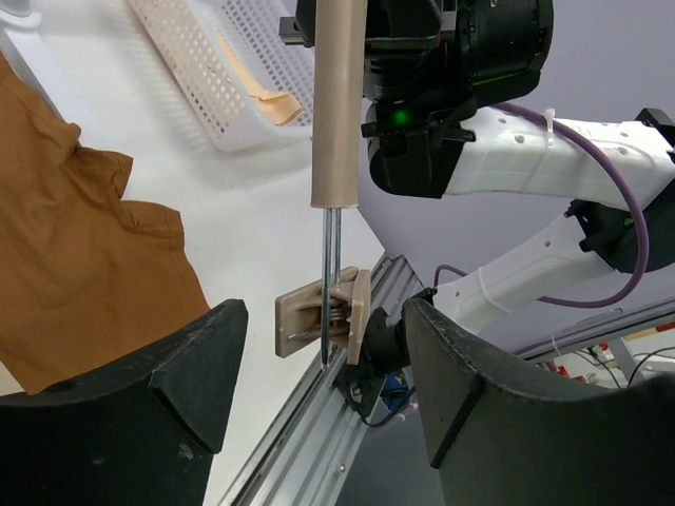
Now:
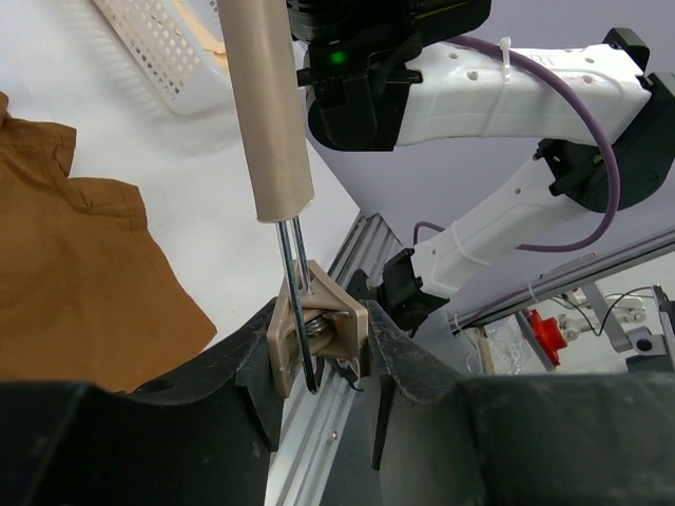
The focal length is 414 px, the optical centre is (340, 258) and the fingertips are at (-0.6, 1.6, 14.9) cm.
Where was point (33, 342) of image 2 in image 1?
[73, 341]
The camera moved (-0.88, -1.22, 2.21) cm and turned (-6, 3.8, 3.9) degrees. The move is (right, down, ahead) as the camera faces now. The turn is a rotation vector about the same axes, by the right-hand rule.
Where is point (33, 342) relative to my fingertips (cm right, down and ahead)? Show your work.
Same point in image 1: (73, 341)
Lens distortion: small
With the camera's turn undone = (73, 341) rotated by (6, -3.8, -3.9) degrees = (43, 319)
Shift in y = 319 - 342 = -23 px
Pixels from centre = 319 - 258 = 61 px
Depth = (focal length * move down - pixels from centre * move ahead) / shift = (414 * (-1.22) - 61 * 2.21) / (-23) = (-505.08 - 134.81) / (-23) = -639.89 / (-23) = 27.8 cm
Right of the camera: about -20.9 cm
Down from the camera: about 5.7 cm
Offset = (right, down, depth) - fingertips = (-20.9, 5.7, 27.8) - (-0.6, 1.6, 14.9) = (-20.3, 4.1, 12.9) cm
Between the fingers? no
